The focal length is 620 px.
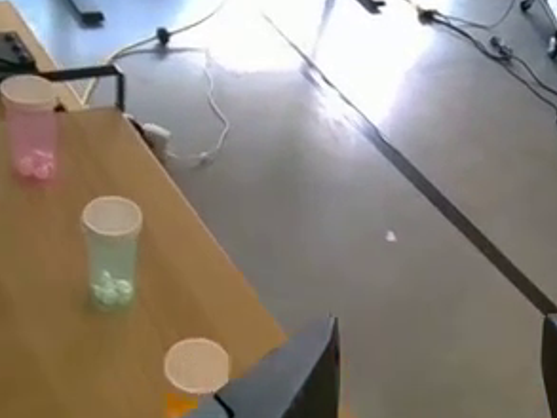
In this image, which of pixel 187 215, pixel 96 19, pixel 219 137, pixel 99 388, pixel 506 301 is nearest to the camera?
pixel 99 388

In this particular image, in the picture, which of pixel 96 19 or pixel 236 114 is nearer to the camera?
pixel 236 114

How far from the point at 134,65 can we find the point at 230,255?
0.93 m

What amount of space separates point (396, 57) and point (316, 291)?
4.731 feet

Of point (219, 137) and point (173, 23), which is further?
point (173, 23)

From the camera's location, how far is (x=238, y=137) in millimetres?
2120

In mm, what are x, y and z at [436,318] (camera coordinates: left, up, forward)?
(-448, -310, 1690)

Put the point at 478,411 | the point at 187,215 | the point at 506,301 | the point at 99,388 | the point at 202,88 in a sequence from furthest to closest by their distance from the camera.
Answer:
the point at 202,88 > the point at 506,301 > the point at 478,411 > the point at 187,215 > the point at 99,388

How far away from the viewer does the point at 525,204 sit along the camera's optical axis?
2.15 meters

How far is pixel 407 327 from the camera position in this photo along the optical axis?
5.416 ft

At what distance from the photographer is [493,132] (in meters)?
2.46

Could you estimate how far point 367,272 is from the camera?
69.89 inches

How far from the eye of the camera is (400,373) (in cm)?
154.0

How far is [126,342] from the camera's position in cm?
33.4

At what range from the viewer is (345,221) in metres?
1.92

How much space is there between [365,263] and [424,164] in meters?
0.59

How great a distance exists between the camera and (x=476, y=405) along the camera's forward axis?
1501 millimetres

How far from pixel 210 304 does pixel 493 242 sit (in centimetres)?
177.5

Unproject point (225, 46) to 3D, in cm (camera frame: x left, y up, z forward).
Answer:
(19.4, 63.6, 251.8)

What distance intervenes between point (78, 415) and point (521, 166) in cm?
228.4

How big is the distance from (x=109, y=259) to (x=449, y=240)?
1.74 meters

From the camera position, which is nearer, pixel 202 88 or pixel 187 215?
pixel 187 215

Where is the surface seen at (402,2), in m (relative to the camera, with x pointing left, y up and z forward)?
(-0.644, 1.066, 3.155)
